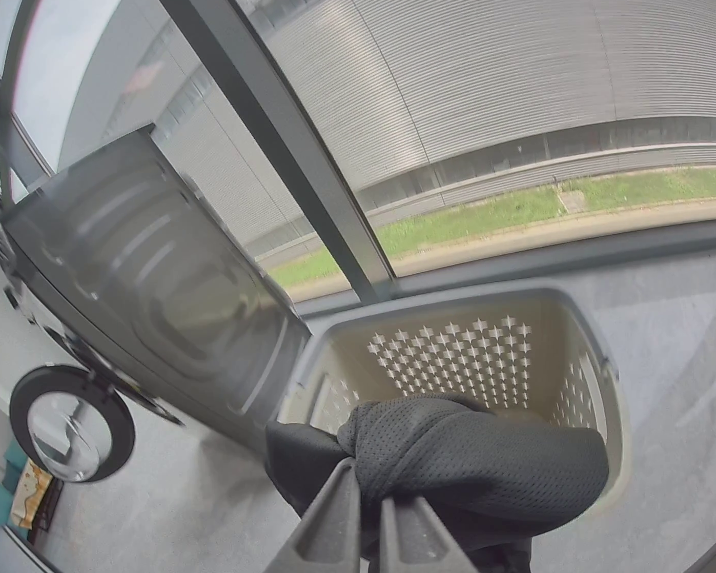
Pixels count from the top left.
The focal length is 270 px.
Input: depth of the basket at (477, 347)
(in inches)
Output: About 15.1 inches
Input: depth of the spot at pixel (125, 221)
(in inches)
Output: About 16.0 inches
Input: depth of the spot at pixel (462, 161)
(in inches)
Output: About 25.9 inches
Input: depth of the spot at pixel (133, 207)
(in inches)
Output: About 16.7 inches
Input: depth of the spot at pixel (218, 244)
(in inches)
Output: About 23.2 inches
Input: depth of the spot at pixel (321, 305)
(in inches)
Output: About 43.2 inches
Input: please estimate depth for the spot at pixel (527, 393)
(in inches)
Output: About 16.2 inches
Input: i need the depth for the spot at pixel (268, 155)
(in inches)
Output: About 23.6 inches
